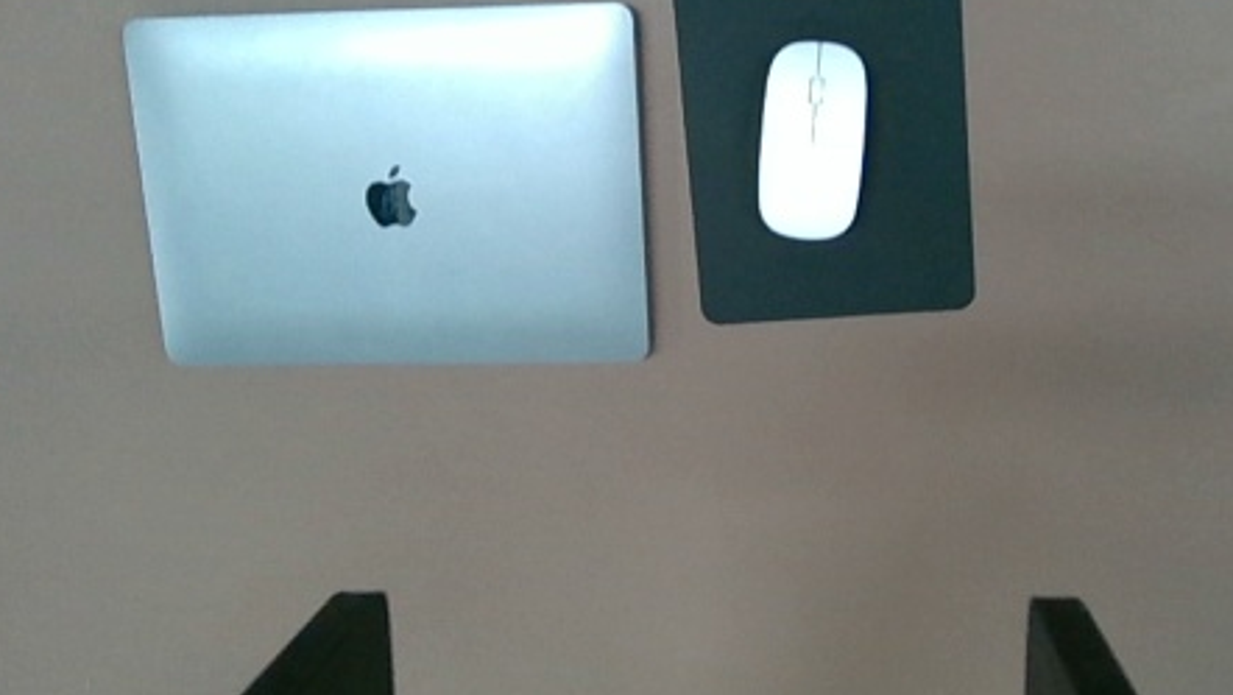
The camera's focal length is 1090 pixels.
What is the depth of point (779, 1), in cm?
61.9
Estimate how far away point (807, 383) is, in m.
0.660
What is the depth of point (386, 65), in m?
0.627
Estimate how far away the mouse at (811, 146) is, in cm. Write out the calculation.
Physical span ≈ 11.5 cm
Opposite edges: (806, 241), (818, 40)
Span in the image = √((818 − 806)² + (241 − 40)²) = 201 px
Distance = focal length × physical span / span in the image = 1090 × 11.5 / 201 = 62.4 cm
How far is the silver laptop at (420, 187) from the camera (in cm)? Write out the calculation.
Physical span ≈ 30.1 cm
Opposite edges: (147, 196), (641, 181)
Span in the image = √((641 − 147)² + (196 − 181)²) = 494 px
Distance = focal length × physical span / span in the image = 1090 × 30.1 / 494 = 66.4 cm
